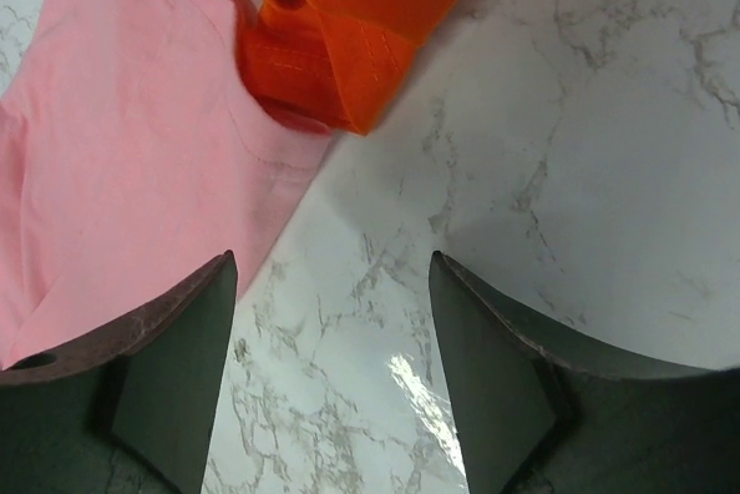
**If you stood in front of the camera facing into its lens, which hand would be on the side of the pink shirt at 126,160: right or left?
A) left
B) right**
B

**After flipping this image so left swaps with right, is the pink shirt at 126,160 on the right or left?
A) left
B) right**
B

